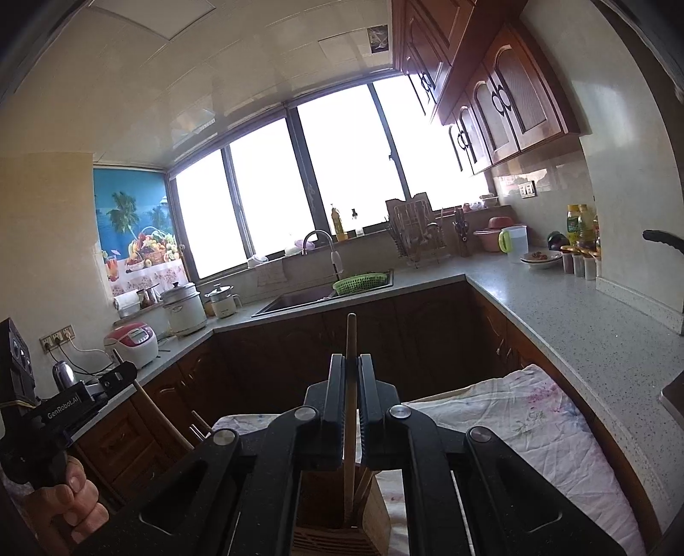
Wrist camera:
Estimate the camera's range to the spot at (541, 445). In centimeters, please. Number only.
25.5
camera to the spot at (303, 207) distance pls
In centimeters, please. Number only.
198.8
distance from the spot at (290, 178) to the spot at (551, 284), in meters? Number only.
1.906
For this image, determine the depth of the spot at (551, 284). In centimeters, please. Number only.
67.0
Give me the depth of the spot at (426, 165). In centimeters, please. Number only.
181.0
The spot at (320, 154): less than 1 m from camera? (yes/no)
no
